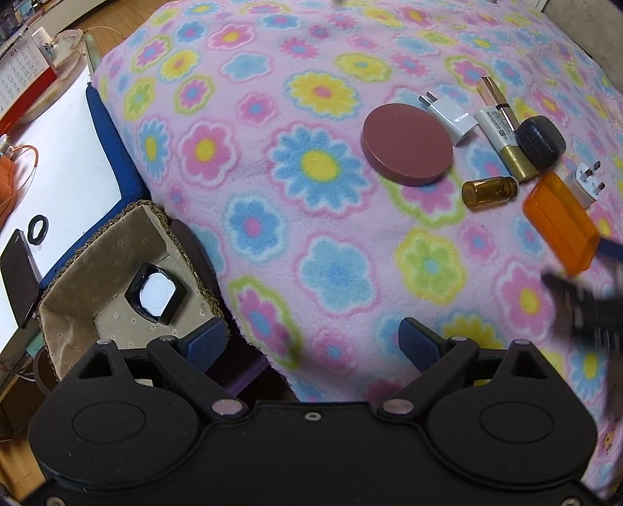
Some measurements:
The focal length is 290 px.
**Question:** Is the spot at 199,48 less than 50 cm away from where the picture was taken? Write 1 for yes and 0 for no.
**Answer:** 1

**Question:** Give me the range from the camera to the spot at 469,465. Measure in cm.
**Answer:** Maybe 3.8 cm.

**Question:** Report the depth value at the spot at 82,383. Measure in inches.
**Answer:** Roughly 2.2 in from the viewpoint.

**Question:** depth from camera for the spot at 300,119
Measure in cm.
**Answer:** Approximately 21.8 cm.

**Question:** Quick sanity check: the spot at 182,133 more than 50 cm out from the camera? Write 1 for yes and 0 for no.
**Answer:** 0

